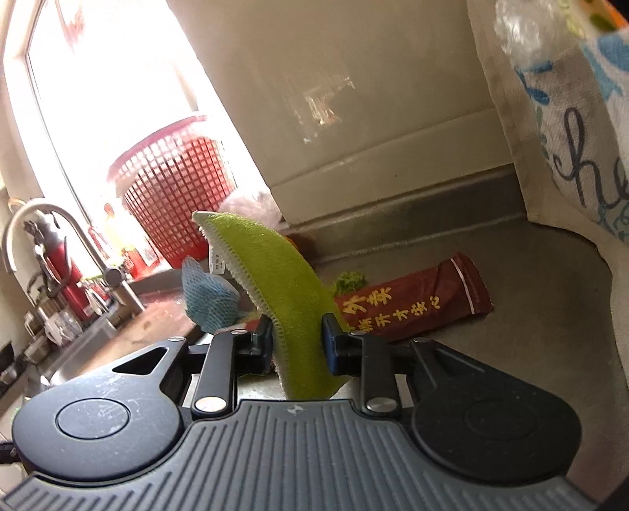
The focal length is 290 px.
The distance between the camera and the surface at column 172, row 30 comes out to 41.1 cm.
Along the camera's viewing axis, the surface at column 314, row 244 is 33.6 cm out.
The distance separating the surface at column 452, row 21 and the surface at column 344, row 237 is roughly 24.5 cm.
